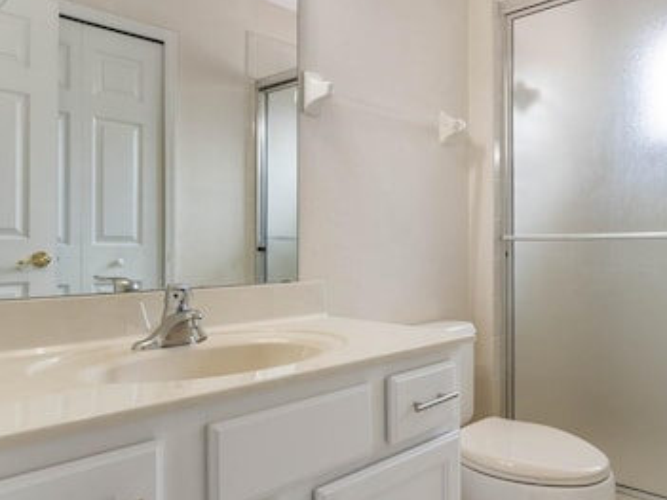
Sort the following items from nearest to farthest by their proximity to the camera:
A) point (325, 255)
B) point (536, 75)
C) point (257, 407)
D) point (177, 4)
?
point (257, 407) → point (177, 4) → point (325, 255) → point (536, 75)

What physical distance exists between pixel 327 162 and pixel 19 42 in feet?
2.42

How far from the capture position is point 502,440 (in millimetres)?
1565

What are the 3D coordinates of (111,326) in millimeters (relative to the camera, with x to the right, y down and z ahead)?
(-440, 156, 1266)

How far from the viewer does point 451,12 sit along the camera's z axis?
2.04 meters

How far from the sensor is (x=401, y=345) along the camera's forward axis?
113 centimetres

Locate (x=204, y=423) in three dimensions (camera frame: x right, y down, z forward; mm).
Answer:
(-175, 246, 853)

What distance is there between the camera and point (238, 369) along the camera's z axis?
50.7 inches

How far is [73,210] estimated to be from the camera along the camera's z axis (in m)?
1.25

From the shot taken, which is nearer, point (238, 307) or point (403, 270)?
point (238, 307)

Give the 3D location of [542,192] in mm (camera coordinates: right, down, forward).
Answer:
(767, -210, 1968)

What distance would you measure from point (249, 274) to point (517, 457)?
85 centimetres

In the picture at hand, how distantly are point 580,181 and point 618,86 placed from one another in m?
0.34

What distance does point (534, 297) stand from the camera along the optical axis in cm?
198

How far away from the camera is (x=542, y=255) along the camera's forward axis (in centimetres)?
196

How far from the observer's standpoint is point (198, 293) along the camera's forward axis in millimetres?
1390

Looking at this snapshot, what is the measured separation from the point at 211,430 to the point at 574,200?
4.92 feet

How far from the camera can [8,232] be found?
3.88 feet

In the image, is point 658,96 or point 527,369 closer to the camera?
point 658,96

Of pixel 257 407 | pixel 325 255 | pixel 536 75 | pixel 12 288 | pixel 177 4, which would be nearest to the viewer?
pixel 257 407

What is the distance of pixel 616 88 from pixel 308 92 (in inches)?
40.1

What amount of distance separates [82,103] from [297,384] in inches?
29.4

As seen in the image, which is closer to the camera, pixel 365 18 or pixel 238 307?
pixel 238 307
